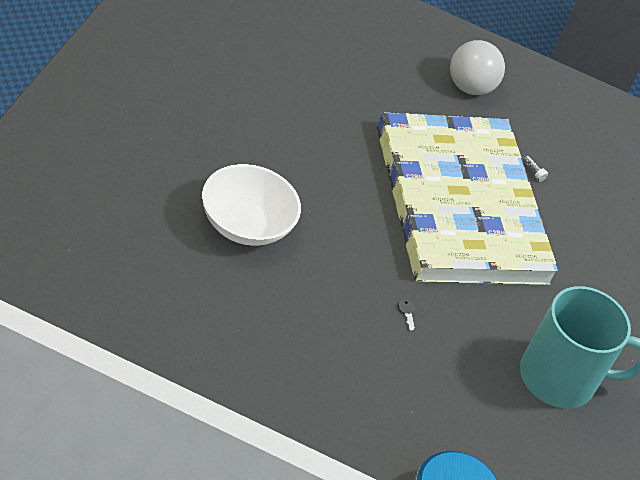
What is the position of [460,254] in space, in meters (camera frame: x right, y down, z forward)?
(0.153, 0.016, 1.636)

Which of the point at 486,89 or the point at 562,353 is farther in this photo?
the point at 486,89

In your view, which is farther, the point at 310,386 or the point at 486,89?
the point at 486,89

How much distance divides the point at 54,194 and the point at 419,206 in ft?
1.312

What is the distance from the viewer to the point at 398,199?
169.0cm

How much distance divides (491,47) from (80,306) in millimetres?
623

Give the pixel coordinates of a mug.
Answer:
[569, 362]

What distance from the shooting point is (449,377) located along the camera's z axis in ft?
5.094

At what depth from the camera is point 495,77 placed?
71.40 inches

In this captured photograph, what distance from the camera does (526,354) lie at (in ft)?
5.148

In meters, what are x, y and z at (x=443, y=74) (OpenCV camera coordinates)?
(0.153, -0.206, 1.866)

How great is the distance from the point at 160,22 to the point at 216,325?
456mm

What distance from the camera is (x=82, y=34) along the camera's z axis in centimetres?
176.2

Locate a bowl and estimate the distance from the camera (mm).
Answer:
[250,204], 1641 mm

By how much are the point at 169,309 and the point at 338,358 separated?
17.9 centimetres

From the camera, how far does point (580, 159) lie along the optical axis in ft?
5.976

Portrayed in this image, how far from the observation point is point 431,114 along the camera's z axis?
181.2 cm

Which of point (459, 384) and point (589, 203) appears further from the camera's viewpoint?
point (589, 203)

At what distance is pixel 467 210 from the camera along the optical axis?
168.3 centimetres
